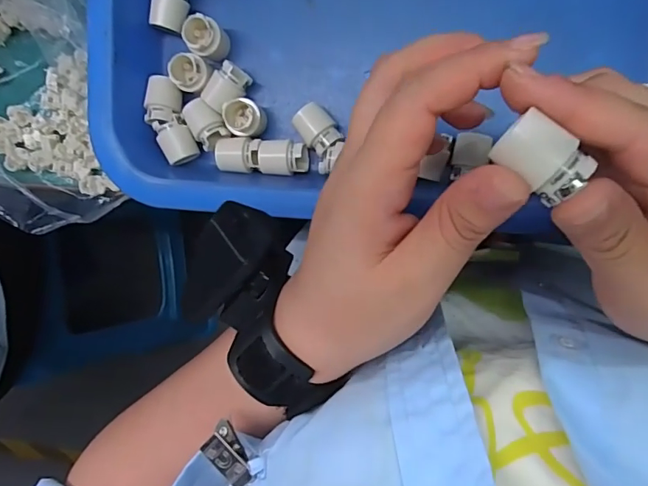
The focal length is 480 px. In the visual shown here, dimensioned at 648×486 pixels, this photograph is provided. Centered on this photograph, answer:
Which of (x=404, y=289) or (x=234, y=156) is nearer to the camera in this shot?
(x=404, y=289)

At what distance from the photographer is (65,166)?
325 mm

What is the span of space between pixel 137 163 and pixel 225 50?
0.09m

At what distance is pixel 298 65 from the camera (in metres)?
0.29

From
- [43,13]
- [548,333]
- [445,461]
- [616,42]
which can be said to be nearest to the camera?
[445,461]

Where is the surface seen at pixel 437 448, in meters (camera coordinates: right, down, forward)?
(0.039, 0.070, 0.158)

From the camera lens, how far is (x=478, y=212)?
0.15 m

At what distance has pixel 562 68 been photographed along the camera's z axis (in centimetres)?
28.1

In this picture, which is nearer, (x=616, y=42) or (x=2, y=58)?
(x=616, y=42)

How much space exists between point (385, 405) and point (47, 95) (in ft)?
0.96

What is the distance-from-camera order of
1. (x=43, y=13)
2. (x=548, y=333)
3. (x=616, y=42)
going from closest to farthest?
(x=548, y=333), (x=616, y=42), (x=43, y=13)

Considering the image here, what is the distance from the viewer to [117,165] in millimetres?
286

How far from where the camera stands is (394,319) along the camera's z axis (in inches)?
6.68

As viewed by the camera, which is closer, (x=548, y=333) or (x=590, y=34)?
(x=548, y=333)

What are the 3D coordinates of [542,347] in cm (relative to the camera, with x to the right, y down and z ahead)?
(9.0, 4.3, 19.0)

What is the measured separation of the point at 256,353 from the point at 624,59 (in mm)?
257

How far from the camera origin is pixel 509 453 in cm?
15.8

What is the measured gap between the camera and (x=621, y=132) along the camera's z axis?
13.7 cm

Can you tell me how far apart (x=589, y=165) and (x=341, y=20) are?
19.6 cm

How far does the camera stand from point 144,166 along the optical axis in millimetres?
294

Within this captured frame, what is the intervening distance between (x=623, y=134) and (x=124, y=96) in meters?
0.26

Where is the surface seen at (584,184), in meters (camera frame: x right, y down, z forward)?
(0.078, -0.017, 0.139)

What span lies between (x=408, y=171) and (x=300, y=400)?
0.368ft
